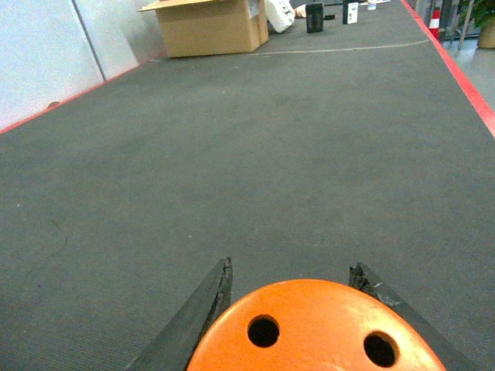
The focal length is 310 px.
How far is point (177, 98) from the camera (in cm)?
99.3
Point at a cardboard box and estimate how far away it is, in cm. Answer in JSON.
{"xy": [181, 17], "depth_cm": 140.9}
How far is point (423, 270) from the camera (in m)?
0.341
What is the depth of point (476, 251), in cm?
35.4
